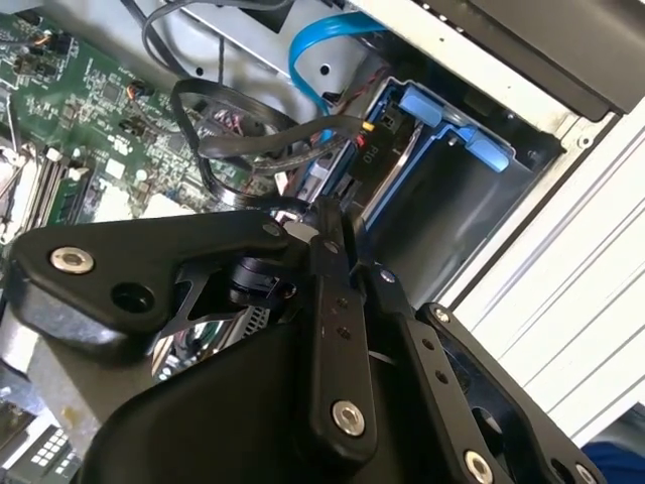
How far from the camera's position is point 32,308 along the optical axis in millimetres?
67

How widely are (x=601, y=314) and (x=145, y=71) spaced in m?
0.421

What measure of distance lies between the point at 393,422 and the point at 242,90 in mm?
274

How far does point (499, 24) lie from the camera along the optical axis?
0.128 meters

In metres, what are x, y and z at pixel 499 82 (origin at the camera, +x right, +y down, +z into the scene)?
(0.061, -0.054, 0.135)

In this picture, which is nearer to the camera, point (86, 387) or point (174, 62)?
point (86, 387)

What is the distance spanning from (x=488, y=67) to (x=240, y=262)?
105mm

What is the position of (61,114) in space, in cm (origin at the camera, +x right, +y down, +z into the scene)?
(-20.2, -9.8, 30.8)

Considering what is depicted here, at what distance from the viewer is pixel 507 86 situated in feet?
0.443

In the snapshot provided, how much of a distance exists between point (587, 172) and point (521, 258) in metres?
0.081

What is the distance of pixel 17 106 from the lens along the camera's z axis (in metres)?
0.310

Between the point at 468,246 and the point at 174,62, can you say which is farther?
the point at 174,62

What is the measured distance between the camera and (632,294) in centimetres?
33.0

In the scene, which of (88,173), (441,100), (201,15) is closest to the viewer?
(441,100)

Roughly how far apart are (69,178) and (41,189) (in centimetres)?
4.0

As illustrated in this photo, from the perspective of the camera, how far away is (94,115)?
306 mm

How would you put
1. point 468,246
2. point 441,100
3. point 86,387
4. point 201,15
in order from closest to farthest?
point 86,387
point 441,100
point 468,246
point 201,15

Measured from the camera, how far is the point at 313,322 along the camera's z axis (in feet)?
0.280

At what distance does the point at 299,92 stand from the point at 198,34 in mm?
85

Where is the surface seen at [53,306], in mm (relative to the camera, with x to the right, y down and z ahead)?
(-45, 11, 66)

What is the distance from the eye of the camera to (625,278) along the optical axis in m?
0.325

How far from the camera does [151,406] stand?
6.0 cm

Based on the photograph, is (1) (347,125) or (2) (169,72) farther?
(2) (169,72)
